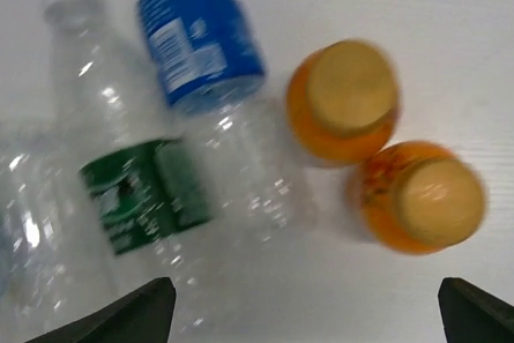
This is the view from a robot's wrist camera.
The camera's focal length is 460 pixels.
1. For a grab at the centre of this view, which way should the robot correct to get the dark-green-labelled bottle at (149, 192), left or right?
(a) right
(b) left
b
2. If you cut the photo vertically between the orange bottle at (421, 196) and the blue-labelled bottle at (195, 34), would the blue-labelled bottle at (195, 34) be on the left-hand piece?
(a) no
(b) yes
b
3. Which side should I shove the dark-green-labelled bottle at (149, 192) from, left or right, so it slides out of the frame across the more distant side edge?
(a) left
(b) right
a
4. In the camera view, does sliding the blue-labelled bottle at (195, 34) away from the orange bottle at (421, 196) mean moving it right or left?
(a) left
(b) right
a
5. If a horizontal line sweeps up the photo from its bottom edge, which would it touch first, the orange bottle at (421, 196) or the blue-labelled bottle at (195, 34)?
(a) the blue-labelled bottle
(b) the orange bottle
b
